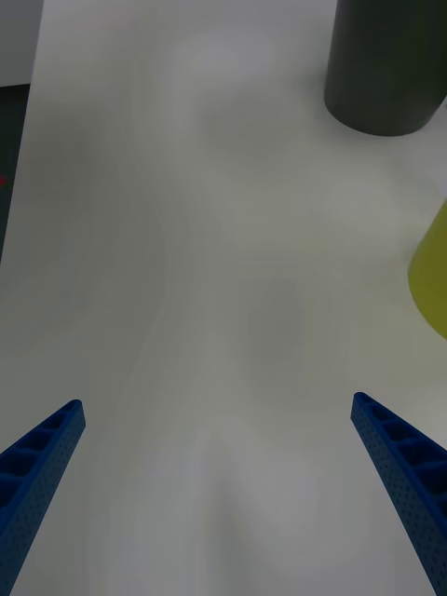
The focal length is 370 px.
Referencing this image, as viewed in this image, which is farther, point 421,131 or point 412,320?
point 421,131

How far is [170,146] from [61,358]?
30.1 centimetres

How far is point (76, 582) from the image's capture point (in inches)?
9.86

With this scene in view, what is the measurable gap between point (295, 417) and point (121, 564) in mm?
172

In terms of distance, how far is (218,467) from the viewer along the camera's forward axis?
294 mm

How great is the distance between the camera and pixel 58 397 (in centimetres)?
31.2

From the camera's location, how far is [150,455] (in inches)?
11.56

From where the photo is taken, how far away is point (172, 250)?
39.3cm

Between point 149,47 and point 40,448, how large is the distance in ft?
2.113

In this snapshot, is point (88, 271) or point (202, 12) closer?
point (88, 271)

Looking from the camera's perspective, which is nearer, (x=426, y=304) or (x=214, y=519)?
(x=214, y=519)

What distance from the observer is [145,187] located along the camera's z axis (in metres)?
0.435

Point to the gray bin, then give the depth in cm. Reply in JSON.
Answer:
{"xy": [381, 75], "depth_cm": 42.9}

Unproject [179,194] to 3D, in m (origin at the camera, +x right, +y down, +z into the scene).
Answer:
(-0.048, -0.126, 0.433)

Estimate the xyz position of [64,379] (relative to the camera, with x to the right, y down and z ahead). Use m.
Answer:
(-0.136, 0.069, 0.319)

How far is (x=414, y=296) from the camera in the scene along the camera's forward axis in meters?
0.378

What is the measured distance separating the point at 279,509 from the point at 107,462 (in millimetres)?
140

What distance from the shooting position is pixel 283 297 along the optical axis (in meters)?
0.373

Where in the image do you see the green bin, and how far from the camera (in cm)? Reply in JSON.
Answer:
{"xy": [433, 279], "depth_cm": 34.4}
